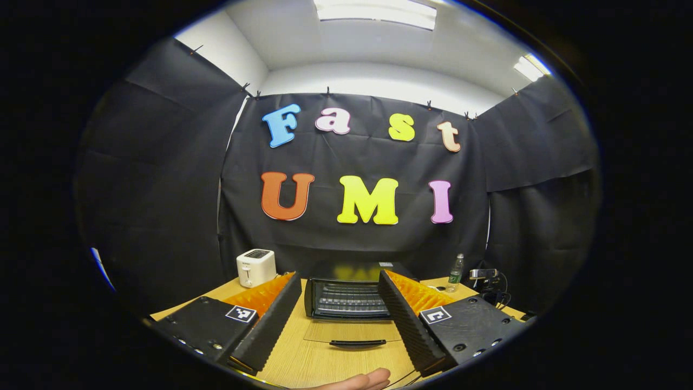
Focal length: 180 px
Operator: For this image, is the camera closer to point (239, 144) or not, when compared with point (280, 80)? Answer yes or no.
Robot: yes
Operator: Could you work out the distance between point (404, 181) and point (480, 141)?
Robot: ~75.4 cm
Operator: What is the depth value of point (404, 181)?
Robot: ~97.2 cm
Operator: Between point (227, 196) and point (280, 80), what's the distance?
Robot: ~123.8 cm
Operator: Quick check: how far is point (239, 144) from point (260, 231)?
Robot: ~63.7 cm
